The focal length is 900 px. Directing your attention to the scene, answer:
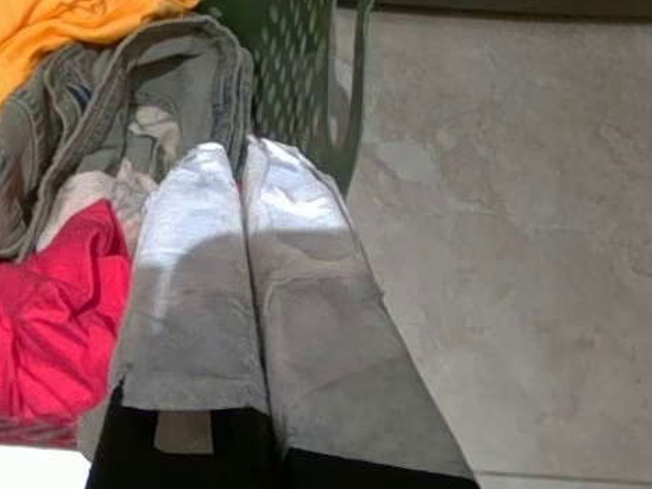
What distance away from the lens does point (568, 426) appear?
0.744 m

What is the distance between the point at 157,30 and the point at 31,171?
14.0cm

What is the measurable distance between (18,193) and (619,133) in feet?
1.691

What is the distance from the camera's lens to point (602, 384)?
2.487 ft

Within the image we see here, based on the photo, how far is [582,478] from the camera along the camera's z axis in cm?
73.5

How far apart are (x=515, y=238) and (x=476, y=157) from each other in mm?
75

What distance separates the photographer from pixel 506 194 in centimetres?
78.5

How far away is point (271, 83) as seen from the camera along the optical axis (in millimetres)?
655

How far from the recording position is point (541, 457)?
73.2 centimetres

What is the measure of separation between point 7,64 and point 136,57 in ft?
0.339

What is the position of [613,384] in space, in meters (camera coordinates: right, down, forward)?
(0.219, 0.108, 0.760)

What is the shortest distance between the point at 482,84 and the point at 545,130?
0.215 ft

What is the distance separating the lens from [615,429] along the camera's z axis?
750mm

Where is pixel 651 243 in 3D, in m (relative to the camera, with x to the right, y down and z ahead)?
(0.262, -0.003, 0.799)

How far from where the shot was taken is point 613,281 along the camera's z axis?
78.3 centimetres

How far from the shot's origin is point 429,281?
0.752 meters

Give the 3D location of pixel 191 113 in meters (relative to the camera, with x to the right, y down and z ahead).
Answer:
(-0.104, -0.101, 0.680)
